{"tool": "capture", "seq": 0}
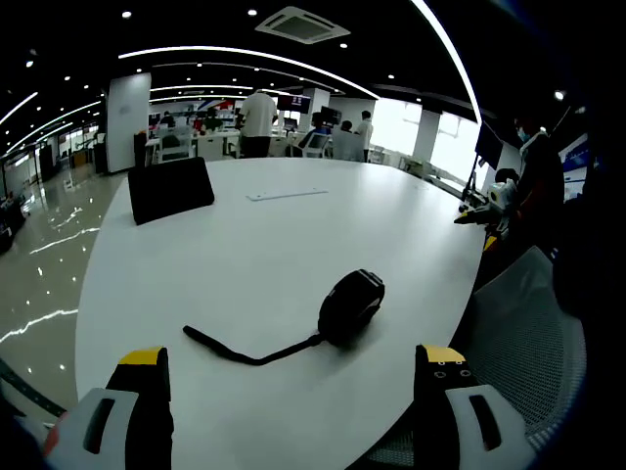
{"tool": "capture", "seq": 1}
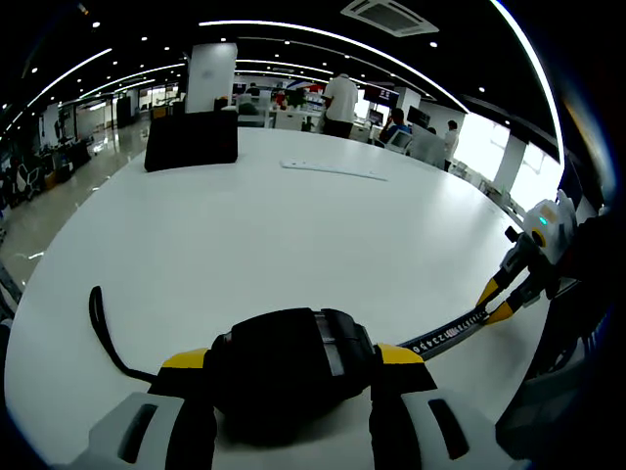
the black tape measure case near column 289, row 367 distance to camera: 7 cm
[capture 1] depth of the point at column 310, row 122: 308 cm
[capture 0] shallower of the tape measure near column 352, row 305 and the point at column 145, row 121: the tape measure near column 352, row 305
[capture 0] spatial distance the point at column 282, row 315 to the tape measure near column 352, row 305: 10 cm
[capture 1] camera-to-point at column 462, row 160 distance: 414 cm
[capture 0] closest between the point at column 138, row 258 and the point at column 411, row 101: the point at column 138, row 258
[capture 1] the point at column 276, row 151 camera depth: 53 cm
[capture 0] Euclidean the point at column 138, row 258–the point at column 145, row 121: 499 cm
